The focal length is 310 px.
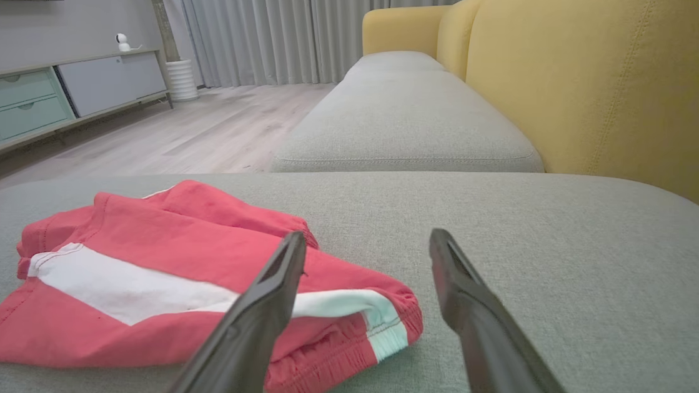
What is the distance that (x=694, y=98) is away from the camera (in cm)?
40.6

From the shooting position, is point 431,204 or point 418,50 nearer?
point 431,204

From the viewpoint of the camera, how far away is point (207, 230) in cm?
23.1

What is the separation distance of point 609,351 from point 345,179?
1.038 feet

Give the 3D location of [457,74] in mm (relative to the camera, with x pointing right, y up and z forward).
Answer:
(537, 607, 1540)

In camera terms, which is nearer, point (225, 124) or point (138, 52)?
point (225, 124)

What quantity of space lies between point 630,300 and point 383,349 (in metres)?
0.184

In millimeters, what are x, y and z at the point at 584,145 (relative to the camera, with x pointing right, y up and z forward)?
(398, 86, 503)

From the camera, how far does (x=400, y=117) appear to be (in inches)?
27.45

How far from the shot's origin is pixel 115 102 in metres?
2.269

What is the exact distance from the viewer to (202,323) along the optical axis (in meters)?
0.157

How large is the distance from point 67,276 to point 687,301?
0.441m

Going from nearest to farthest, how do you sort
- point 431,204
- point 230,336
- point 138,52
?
point 230,336, point 431,204, point 138,52

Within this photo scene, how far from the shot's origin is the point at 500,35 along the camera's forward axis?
96.1 cm

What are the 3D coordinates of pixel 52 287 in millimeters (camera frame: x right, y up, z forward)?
(-208, -64, 213)

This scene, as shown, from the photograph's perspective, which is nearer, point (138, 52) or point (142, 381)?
point (142, 381)

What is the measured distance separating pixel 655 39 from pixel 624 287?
40.2cm

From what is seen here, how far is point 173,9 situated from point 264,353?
4.280 m

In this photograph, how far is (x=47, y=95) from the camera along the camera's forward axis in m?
1.832

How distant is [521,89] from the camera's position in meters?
0.752

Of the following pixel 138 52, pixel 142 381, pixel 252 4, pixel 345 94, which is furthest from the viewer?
pixel 252 4

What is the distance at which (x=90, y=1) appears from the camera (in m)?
2.451

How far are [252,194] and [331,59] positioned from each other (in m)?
3.530
